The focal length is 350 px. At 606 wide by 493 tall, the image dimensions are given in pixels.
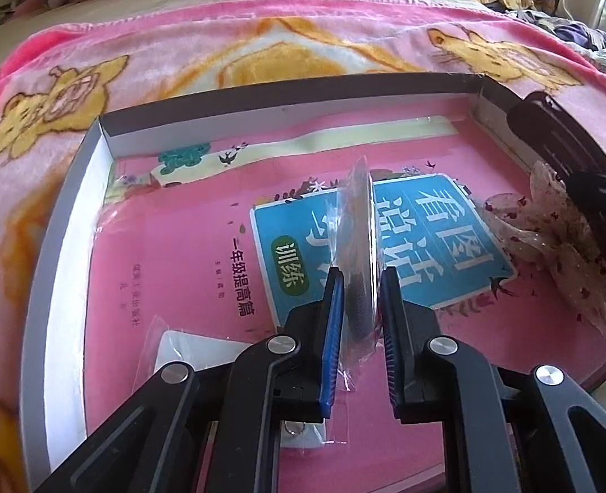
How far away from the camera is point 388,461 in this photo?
0.347ft

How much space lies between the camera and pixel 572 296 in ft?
0.442

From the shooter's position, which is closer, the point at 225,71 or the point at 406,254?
the point at 406,254

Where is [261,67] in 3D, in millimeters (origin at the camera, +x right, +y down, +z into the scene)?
(-46, -171, 303)

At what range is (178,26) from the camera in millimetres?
358

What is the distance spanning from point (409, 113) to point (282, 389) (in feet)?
0.758

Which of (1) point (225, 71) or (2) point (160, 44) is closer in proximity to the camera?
(1) point (225, 71)

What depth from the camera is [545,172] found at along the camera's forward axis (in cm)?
15.1

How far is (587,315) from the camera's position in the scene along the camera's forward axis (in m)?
0.128

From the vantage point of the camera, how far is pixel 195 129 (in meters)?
0.217

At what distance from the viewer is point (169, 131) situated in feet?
0.697

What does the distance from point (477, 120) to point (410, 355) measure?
0.243m

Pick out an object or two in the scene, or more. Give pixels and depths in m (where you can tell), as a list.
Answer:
- clear plastic bag [358,226]
- plastic sleeve [204,350]: 0.123 m
- shallow grey box [80,176]: 0.165 m
- sheer dotted bow [552,238]: 0.148 m

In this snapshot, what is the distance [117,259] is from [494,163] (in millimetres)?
246

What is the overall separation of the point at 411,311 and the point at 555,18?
5.547 feet

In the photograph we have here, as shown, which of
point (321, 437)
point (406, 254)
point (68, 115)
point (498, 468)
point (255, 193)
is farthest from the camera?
point (68, 115)

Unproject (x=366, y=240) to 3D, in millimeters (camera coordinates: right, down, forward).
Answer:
(23, -2, 122)

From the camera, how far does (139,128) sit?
20.5 cm
